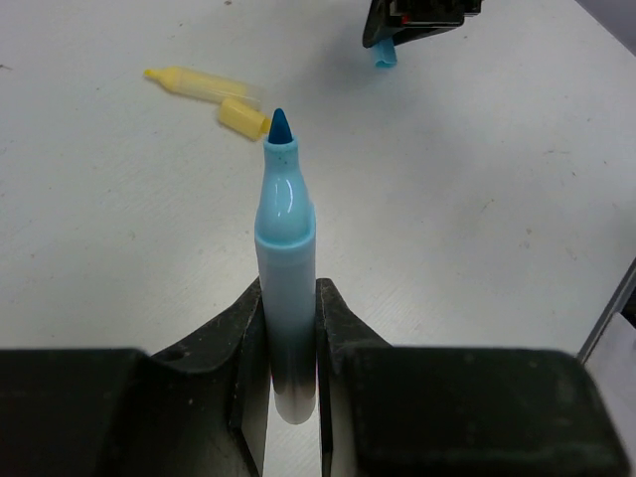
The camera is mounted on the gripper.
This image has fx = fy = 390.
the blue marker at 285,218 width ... 1.4 centimeters
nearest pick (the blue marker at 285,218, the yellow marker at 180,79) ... the blue marker
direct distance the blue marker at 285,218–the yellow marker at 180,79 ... 30.6 centimeters
